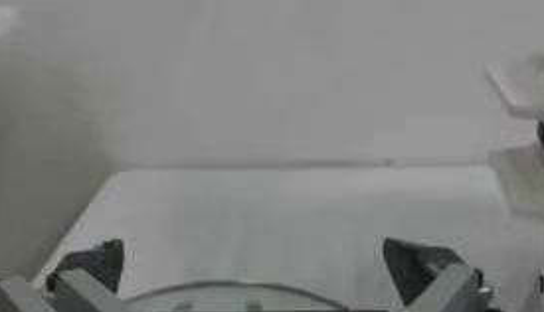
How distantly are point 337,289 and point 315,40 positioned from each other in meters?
0.281

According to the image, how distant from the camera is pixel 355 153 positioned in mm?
746

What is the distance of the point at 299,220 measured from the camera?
2.096 feet

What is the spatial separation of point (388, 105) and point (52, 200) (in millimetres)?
424

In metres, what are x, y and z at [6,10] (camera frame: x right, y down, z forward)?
(-0.265, -0.144, 0.621)

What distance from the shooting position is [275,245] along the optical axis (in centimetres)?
59.8

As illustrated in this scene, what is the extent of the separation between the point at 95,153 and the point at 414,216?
37.6cm

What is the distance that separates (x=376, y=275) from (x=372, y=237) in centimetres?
5.8

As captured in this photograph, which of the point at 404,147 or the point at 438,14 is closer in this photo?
the point at 438,14

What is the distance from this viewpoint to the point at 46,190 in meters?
0.795

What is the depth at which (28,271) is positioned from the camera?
0.845 m

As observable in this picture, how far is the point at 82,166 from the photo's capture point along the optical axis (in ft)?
2.555

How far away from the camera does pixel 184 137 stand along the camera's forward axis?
0.753 metres

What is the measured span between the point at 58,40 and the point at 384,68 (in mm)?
366

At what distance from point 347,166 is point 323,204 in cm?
9.0

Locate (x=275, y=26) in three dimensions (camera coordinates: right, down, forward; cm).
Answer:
(0.3, -13.9, 69.3)

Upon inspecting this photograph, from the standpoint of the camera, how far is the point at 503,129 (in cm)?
72.2

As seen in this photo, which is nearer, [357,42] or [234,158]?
[357,42]

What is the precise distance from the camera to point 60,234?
818 millimetres

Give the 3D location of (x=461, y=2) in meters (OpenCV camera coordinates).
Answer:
(0.193, -0.157, 0.670)
